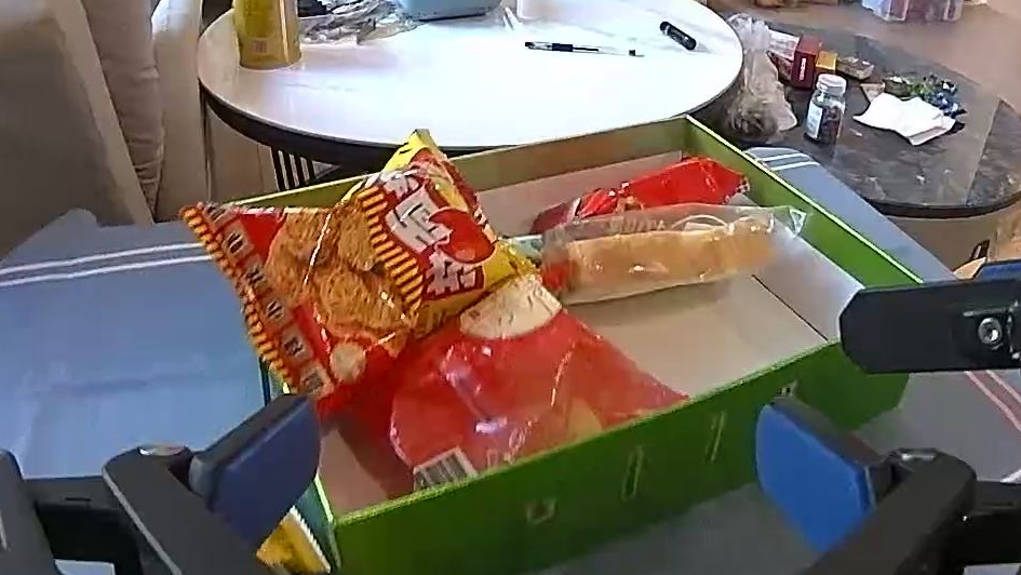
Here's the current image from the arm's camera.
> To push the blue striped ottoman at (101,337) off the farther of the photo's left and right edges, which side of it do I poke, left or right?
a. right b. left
b.
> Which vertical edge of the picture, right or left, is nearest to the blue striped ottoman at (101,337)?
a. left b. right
a.
